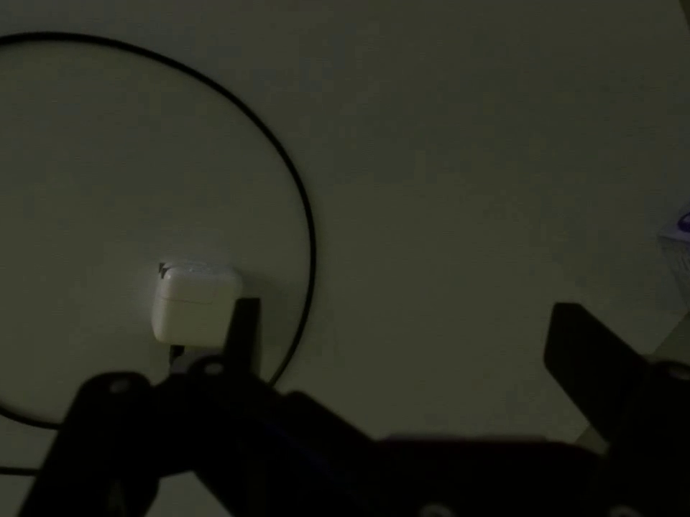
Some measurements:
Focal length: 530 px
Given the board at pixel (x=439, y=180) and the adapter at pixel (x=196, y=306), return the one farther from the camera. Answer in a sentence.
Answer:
As for the board at pixel (x=439, y=180) and the adapter at pixel (x=196, y=306), the farther away is the board.
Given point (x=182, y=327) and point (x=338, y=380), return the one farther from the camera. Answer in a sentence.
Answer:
As for point (x=182, y=327) and point (x=338, y=380), the farther away is point (x=338, y=380).
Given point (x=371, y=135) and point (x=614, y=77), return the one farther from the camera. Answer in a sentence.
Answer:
As for point (x=371, y=135) and point (x=614, y=77), the farther away is point (x=614, y=77).
